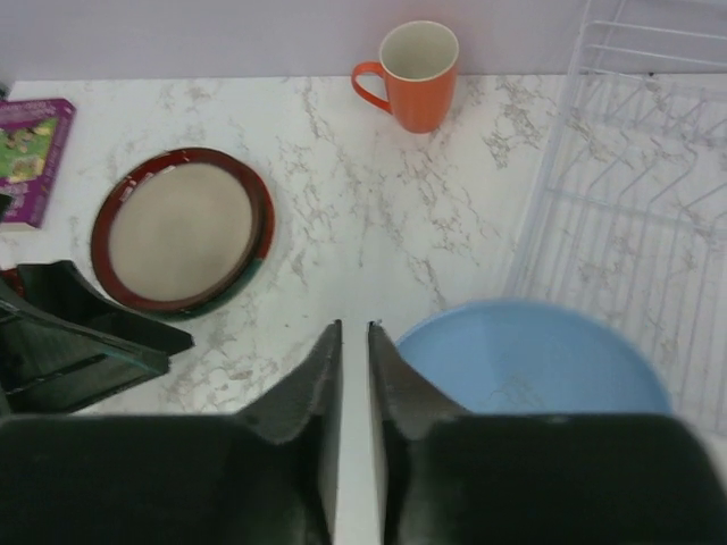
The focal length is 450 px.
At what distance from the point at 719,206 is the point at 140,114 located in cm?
72.7

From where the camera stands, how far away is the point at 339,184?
0.539 meters

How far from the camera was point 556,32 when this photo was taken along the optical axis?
19.42 inches

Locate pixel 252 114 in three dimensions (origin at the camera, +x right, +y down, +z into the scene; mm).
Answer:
(-146, -214, 595)

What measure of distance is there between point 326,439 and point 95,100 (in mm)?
737

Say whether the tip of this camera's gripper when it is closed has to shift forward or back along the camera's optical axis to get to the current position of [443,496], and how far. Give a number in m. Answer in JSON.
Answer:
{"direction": "back", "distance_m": 0.106}

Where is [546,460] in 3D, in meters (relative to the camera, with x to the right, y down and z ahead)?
(0.014, 0.014, 0.032)

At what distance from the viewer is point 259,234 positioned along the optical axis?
1.591 feet

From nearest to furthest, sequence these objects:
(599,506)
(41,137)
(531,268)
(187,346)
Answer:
(599,506) < (187,346) < (531,268) < (41,137)

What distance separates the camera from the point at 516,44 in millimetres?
515

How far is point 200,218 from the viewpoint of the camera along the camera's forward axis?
507mm

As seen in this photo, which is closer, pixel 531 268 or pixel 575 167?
pixel 531 268

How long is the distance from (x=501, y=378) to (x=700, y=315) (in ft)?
0.866

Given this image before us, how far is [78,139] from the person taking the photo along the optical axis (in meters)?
0.628

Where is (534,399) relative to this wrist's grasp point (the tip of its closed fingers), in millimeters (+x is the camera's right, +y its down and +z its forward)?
(121, 66, 155)

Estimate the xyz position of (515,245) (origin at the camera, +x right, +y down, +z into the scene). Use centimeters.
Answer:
(16.7, -3.0, 48.1)

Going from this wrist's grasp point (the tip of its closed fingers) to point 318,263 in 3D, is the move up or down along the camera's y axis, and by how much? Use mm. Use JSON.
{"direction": "up", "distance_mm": 31}

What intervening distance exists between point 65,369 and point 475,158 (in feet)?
1.477

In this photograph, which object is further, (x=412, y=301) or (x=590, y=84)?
(x=590, y=84)

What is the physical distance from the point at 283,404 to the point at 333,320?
40.1cm

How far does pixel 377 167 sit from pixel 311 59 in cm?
17.4

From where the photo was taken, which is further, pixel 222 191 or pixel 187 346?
pixel 222 191

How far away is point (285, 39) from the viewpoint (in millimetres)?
549

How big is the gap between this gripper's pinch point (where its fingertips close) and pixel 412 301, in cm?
33.3

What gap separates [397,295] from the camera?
48.2 cm

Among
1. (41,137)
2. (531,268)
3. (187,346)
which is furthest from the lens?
(41,137)

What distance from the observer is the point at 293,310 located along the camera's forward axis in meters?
0.493
